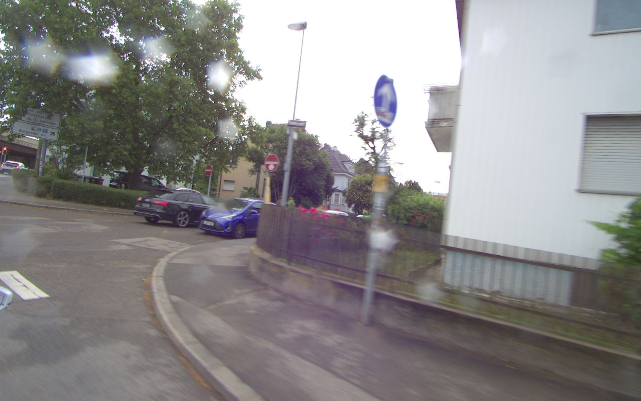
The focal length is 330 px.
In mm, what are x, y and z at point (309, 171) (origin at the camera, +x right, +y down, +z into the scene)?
(-1097, -3297, 29509)

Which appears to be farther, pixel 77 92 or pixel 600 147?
pixel 77 92

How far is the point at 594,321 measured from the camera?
5161 mm

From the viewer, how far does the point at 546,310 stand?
578 cm

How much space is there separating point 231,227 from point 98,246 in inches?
182

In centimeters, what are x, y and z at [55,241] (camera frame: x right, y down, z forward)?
(-610, 70, 754)

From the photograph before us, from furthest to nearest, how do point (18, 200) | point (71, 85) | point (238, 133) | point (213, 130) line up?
point (238, 133) → point (213, 130) → point (71, 85) → point (18, 200)

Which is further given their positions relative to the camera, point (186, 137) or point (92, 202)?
point (186, 137)

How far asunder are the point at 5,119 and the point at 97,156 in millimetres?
6969

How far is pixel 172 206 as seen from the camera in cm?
1267

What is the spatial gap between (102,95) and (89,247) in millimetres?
17098

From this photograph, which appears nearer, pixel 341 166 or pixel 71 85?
pixel 71 85

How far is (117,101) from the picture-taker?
17.1m

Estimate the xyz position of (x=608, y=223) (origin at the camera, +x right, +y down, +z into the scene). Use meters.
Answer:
(5.13, 0.23, 5.90)

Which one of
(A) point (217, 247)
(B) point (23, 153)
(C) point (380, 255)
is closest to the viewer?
(C) point (380, 255)

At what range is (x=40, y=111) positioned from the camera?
1789cm

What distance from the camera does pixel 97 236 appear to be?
348 inches

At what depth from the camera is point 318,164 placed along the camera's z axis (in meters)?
30.6

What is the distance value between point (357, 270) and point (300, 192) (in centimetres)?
2565

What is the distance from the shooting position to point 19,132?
17560mm

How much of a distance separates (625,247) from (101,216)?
16897 millimetres

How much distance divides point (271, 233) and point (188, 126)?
54.4 feet

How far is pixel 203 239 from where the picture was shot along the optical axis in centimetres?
1123
